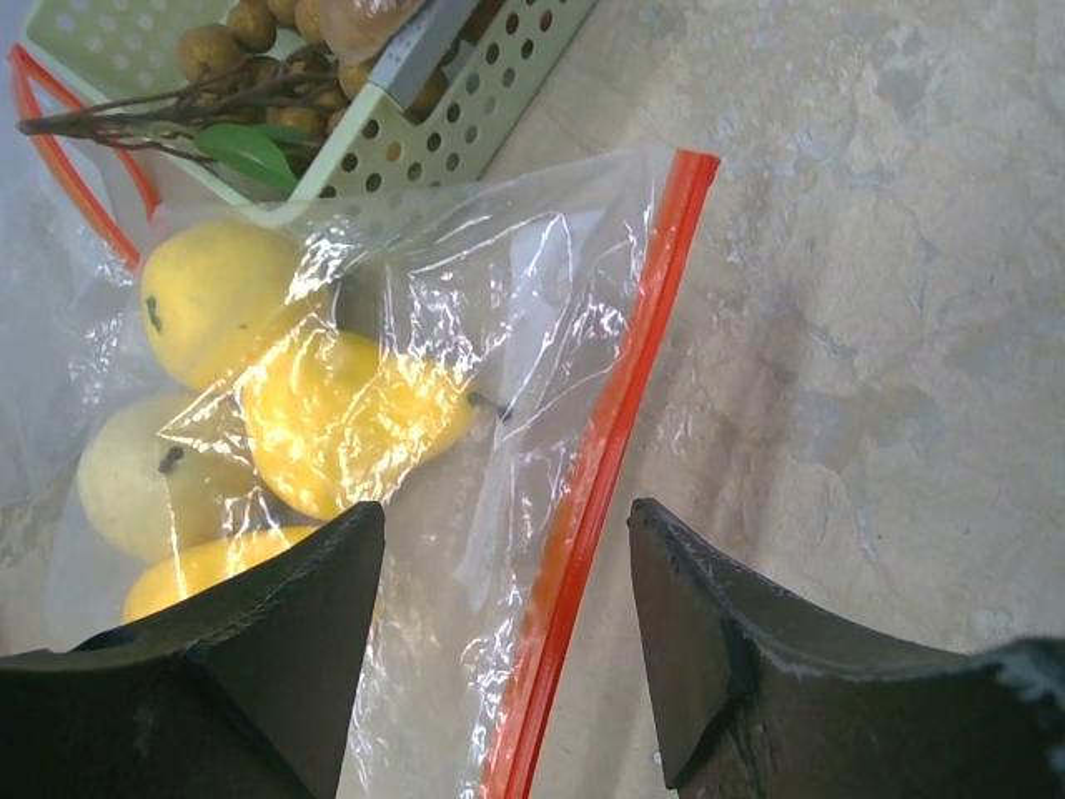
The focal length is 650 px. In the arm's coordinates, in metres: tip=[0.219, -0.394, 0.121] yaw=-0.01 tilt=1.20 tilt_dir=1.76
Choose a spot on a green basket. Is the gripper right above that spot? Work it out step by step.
Green basket: at (108, 49)
Going straight down, the gripper lands at: (572, 532)
Gap right in the image ≈ -0.295 m
Gap up in the image ≈ 0.307 m
Image right, in the arm's axes = (cos(yaw), sin(yaw)) = (cos(-0.01), sin(-0.01)) = (1.000, -0.010)
Image up, in the arm's axes = (-sin(yaw), cos(yaw)) = (0.010, 1.000)
Move = gap right · image right + gap up · image up = -0.295 · (1.000, -0.010) + 0.307 · (0.010, 1.000) = (-0.292, 0.310) m
Goal = tip + move = (0.219, -0.394) + (-0.292, 0.310) = (-0.073, -0.084) m
Length of the move = √((-0.292)² + 0.310²) = 0.426 m
Lined up (within 0.02 m)? 0.426 ≥ 0.02, so no
